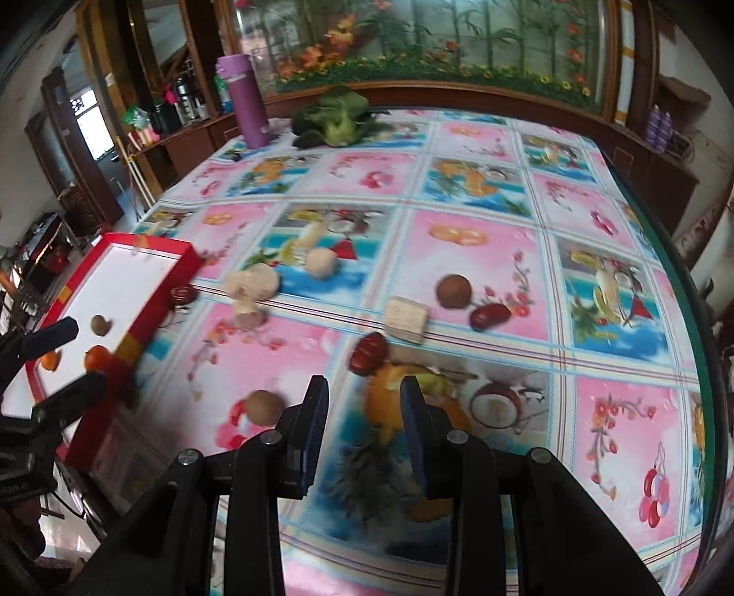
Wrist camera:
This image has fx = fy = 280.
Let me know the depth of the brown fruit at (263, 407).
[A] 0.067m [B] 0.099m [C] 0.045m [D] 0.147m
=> [D] 0.147m
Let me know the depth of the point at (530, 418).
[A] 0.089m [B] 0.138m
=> [B] 0.138m
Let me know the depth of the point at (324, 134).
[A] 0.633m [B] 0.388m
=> [B] 0.388m
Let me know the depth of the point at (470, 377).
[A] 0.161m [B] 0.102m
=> [A] 0.161m
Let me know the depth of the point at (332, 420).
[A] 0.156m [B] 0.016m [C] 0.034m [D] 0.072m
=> [A] 0.156m
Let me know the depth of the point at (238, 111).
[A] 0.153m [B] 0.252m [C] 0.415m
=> [C] 0.415m
